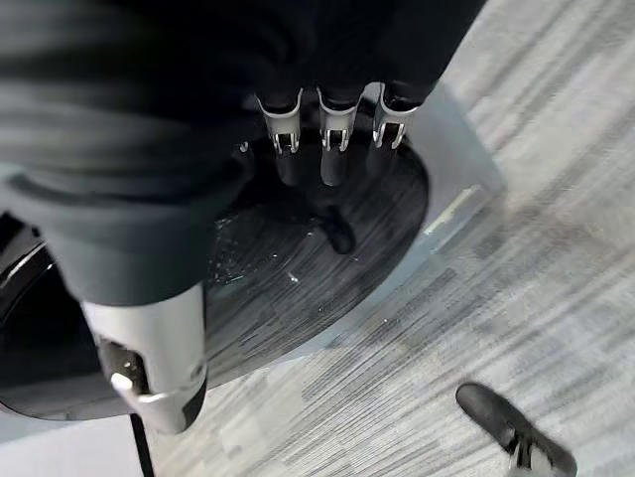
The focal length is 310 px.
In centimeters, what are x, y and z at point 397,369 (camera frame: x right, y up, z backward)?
(20.2, -24.5, -66.5)

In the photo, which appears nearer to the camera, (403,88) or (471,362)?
(403,88)

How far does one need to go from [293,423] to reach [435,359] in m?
0.441

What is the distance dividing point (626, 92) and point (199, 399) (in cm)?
69.2

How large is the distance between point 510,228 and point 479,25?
383mm

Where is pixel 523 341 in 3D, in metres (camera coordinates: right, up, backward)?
(0.374, -0.149, -0.530)

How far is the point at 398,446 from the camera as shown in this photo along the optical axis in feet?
2.153

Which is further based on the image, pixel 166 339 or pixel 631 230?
pixel 631 230

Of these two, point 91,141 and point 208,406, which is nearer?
point 91,141

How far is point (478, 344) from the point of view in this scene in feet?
1.878

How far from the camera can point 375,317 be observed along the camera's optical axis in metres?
0.702

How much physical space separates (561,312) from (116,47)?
649 millimetres

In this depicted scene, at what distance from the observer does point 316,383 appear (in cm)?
80.1

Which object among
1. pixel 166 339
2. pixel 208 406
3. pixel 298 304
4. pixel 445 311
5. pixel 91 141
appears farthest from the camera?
pixel 208 406

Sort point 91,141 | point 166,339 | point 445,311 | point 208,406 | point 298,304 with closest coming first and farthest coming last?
point 91,141 → point 166,339 → point 298,304 → point 445,311 → point 208,406

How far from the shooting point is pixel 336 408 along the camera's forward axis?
0.756 metres

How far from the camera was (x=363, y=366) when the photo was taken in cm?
71.6

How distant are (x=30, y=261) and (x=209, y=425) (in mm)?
1089

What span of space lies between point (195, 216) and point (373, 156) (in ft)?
0.490

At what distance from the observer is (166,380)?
86 millimetres

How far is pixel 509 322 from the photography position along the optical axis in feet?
1.787

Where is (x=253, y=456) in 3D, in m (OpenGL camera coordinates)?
(-0.144, -0.605, -0.937)

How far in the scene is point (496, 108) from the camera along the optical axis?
565mm
